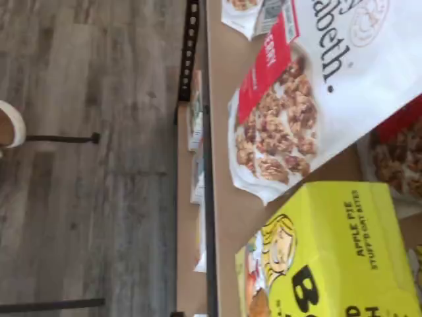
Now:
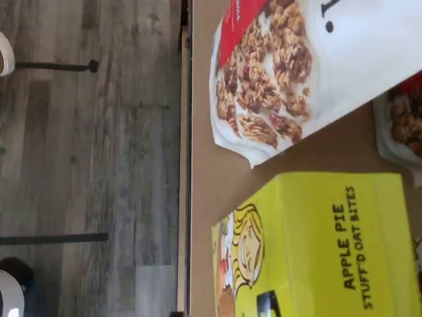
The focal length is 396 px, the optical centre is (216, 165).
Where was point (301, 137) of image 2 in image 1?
[309, 171]
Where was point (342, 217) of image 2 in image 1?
[351, 210]
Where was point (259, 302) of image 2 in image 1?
[294, 280]
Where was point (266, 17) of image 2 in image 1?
[280, 85]
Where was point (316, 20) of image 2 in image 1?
[320, 85]
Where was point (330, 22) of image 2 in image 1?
[330, 86]
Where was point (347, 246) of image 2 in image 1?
[356, 228]
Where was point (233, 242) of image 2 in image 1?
[263, 251]
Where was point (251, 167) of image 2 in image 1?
[264, 204]
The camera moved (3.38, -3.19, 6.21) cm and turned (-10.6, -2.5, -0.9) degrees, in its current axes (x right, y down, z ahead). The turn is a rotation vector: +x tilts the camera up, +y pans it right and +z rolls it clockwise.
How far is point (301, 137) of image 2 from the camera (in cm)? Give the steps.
Match in image 1: (309, 171)
Lens distortion: small
With the camera's turn undone = (309, 171) rotated by (10.6, 2.5, 0.9) degrees = (329, 98)
Parallax in y = 98 − 137 = -39 px
Pixels from centre = 98 − 165 = -67 px
Depth = (focal length × move down − pixels from centre × move ahead) / parallax = (396 × (-3.19) − (-67) × 6.21) / (-39) = (-1263.24 − (-416.07)) / (-39) = -847.17 / (-39) = 21.7 cm
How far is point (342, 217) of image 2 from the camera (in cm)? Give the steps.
Match in image 1: (351, 210)
Lens distortion: small
With the camera's turn undone = (351, 210) rotated by (10.6, 2.5, 0.9) degrees = (370, 139)
Parallax in y = 139 − 217 = -78 px
Pixels from centre = 139 − 165 = -26 px
Depth = (focal length × move down − pixels from centre × move ahead) / parallax = (396 × (-3.19) − (-26) × 6.21) / (-78) = (-1263.24 − (-161.46)) / (-78) = -1101.78 / (-78) = 14.1 cm
